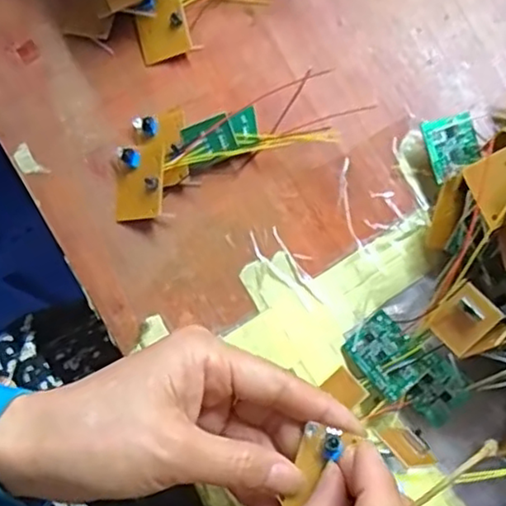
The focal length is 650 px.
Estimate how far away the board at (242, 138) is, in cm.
37.1
